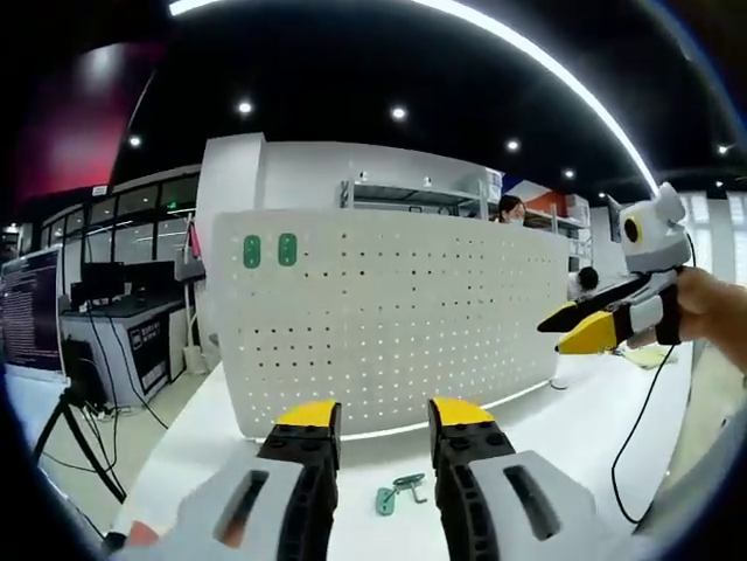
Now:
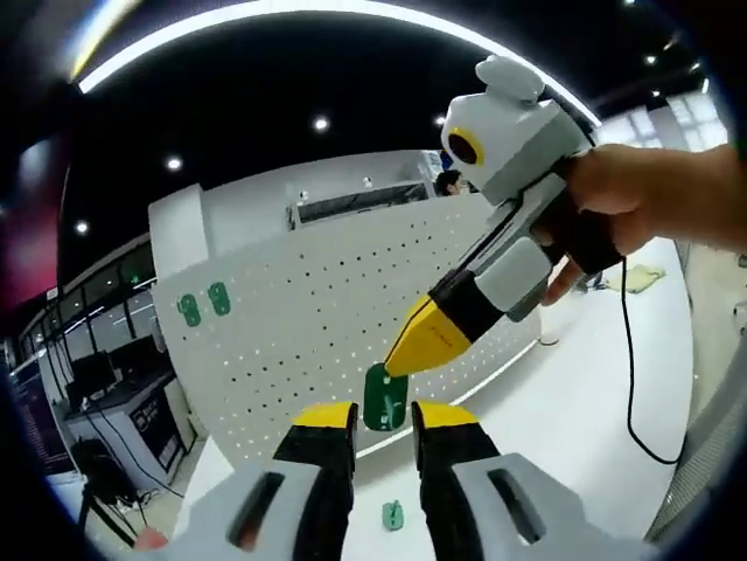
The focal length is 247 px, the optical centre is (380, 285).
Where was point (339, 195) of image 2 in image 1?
[396, 186]
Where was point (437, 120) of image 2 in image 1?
[509, 144]
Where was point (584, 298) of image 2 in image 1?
[600, 358]
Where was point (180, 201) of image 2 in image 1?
[240, 145]
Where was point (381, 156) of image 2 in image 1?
[446, 160]
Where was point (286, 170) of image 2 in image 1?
[352, 145]
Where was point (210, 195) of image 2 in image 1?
[271, 148]
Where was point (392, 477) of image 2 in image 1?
[389, 464]
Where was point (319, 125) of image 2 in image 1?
[396, 114]
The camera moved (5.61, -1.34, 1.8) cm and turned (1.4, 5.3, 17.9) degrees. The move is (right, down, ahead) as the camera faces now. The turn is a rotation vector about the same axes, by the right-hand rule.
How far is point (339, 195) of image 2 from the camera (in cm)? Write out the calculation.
Match in image 1: (396, 186)
Lens distortion: small
With the camera's turn undone = (396, 186) rotated by (-1.4, -5.3, -17.9) degrees = (343, 196)
Shift in x = 343 - 339 = 4 px, too small to triangulate
Estimated depth ≈ 224.1 cm
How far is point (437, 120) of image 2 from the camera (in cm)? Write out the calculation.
Match in image 1: (509, 144)
Lens distortion: too large to triangulate
Estimated depth ≈ 289.6 cm
